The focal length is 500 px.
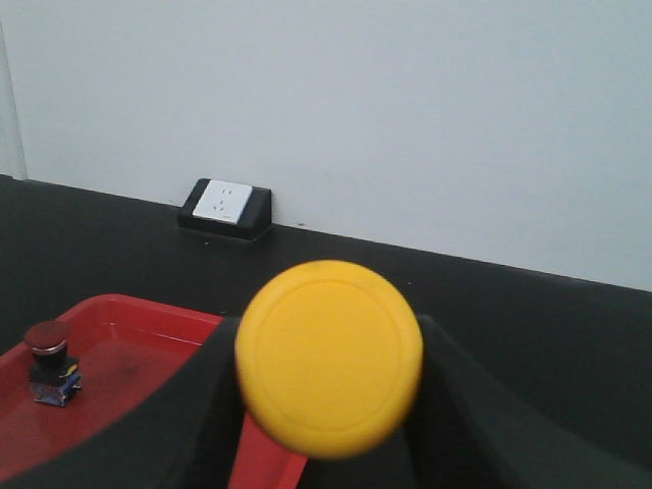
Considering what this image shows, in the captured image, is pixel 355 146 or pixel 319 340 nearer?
pixel 319 340

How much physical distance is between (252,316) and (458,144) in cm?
75.2

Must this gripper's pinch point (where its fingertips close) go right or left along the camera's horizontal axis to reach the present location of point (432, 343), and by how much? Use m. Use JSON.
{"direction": "right", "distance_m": 0.021}

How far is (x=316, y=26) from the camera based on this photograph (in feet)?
2.636

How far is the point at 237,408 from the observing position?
101mm

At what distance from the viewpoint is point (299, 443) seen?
9.3 centimetres

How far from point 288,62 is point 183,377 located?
80.9 cm

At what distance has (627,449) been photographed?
1.616 ft

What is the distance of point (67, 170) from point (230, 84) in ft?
1.439

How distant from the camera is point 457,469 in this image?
78mm

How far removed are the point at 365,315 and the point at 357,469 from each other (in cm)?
40.1

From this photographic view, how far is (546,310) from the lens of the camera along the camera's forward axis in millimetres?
727

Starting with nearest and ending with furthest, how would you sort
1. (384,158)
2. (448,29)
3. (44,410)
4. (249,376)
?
(249,376) → (44,410) → (448,29) → (384,158)

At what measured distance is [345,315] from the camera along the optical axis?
101 millimetres

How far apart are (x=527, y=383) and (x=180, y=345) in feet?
1.312

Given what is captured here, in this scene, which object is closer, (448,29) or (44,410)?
(44,410)

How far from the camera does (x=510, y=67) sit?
2.436ft

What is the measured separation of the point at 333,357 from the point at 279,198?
85.0 centimetres

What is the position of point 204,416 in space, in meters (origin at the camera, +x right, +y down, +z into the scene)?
(-0.018, 0.028, 0.077)

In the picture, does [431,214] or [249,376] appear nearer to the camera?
[249,376]

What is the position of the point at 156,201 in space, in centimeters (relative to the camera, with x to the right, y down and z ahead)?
(-34.2, -5.6, 102.7)

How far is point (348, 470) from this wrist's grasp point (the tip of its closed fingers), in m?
0.376

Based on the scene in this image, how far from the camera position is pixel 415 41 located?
76.8 centimetres

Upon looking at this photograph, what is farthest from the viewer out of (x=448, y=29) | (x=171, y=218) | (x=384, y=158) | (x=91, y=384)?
(x=171, y=218)

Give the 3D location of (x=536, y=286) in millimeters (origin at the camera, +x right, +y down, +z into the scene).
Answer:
(328, 90, 789)

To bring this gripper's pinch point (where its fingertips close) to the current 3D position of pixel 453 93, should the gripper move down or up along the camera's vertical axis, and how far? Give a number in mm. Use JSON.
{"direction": "up", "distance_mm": 239}

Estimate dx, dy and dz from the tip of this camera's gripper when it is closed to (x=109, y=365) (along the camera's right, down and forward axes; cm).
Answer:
(-23.5, 11.9, 43.5)
